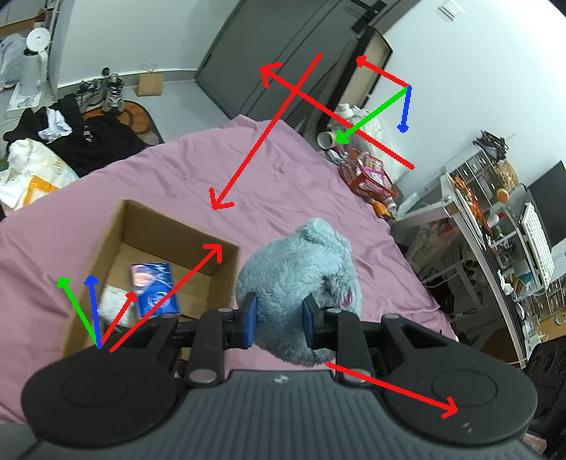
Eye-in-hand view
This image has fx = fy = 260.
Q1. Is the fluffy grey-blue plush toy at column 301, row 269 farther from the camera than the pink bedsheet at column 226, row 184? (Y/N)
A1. N.

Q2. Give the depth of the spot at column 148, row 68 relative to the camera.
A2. 108.1 cm.

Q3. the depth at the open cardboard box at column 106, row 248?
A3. 23.7 cm.

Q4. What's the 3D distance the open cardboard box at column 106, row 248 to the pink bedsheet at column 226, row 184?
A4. 27.6 cm.

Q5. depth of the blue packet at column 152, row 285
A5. 28.5 cm.

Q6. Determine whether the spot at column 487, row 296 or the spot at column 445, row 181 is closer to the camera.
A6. The spot at column 445, row 181.

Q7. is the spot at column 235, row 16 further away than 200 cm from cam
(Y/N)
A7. N.

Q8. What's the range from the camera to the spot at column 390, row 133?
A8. 103.0 cm.

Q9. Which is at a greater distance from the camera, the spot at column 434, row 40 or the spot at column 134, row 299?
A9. The spot at column 434, row 40.

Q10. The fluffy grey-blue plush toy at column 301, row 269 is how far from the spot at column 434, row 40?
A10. 118.0 cm.

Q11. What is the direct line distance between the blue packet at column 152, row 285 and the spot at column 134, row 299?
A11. 2.9 cm.

